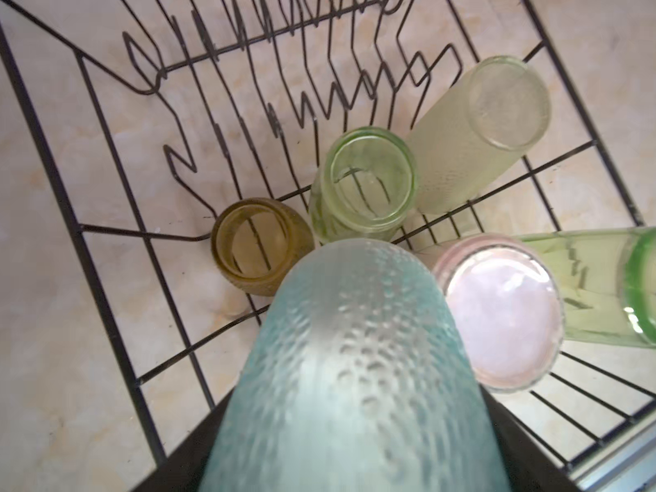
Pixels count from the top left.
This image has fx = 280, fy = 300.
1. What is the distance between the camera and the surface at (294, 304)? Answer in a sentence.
Looking through the camera, the surface at (294, 304) is about 8.2 cm away.
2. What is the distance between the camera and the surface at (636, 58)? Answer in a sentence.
Looking through the camera, the surface at (636, 58) is about 31.7 cm away.
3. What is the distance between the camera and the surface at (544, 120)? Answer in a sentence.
Looking through the camera, the surface at (544, 120) is about 15.3 cm away.
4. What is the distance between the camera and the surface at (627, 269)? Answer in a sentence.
Looking through the camera, the surface at (627, 269) is about 12.5 cm away.
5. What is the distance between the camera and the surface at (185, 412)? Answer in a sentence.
Looking through the camera, the surface at (185, 412) is about 26.3 cm away.
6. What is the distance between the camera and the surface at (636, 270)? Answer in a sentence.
Looking through the camera, the surface at (636, 270) is about 12.2 cm away.
